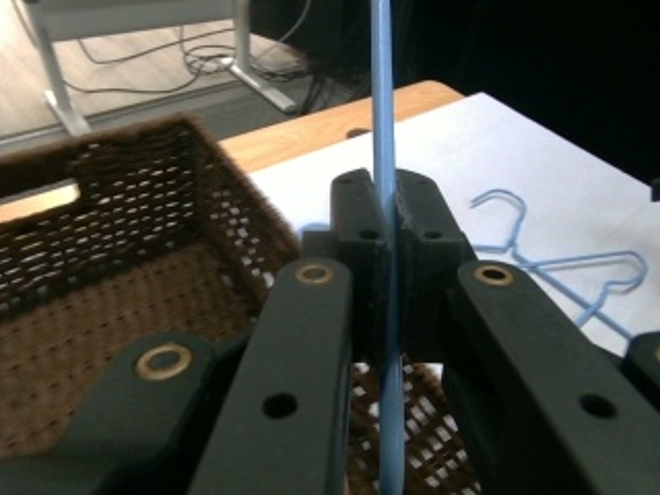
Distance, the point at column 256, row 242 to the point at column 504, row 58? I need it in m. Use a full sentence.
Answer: The Euclidean distance from the point at column 256, row 242 to the point at column 504, row 58 measures 1.394m.
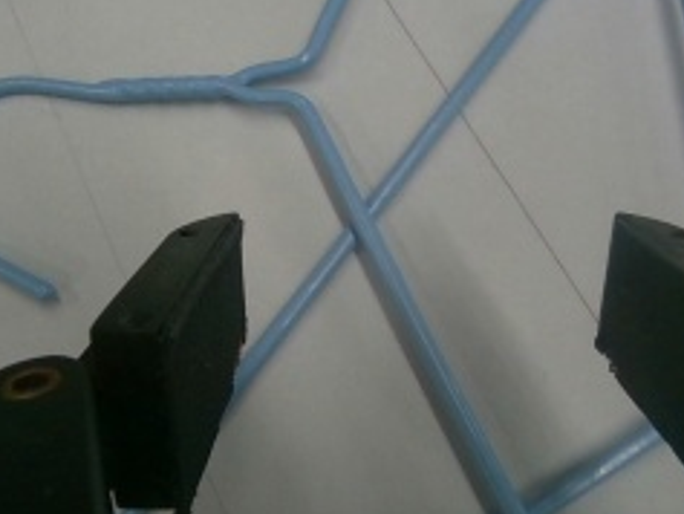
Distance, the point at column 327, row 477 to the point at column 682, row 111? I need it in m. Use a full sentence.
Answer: The Euclidean distance from the point at column 327, row 477 to the point at column 682, row 111 measures 0.123m.
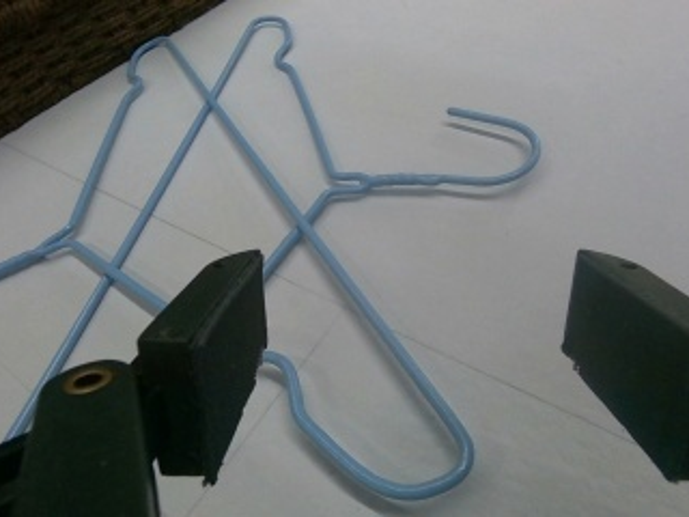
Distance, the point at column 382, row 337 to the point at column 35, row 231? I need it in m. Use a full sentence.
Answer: The Euclidean distance from the point at column 382, row 337 to the point at column 35, row 231 measures 0.204m.
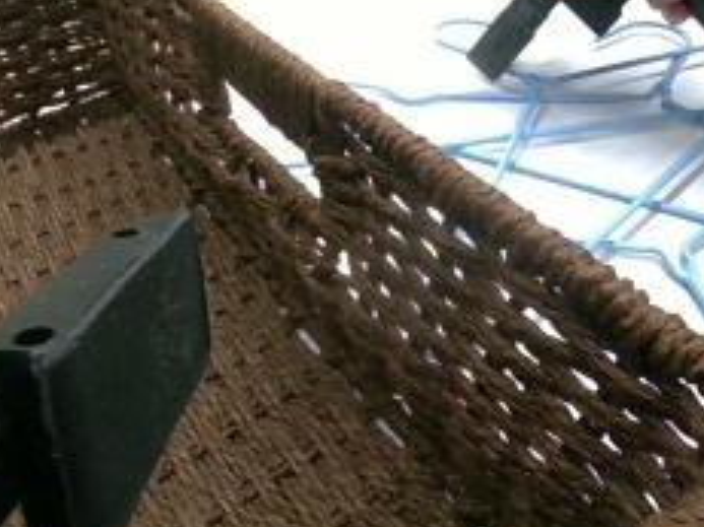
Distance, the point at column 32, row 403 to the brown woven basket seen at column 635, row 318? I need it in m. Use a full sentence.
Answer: The Euclidean distance from the point at column 32, row 403 to the brown woven basket seen at column 635, row 318 measures 0.096m.
